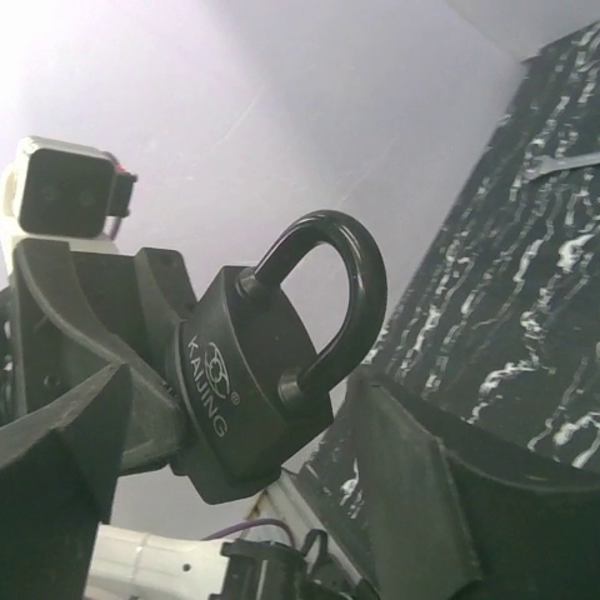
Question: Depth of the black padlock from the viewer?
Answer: The picture puts the black padlock at a depth of 140 millimetres.

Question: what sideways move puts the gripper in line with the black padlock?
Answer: The side-to-side move that centers the gripper on the black padlock is 10 millimetres right.

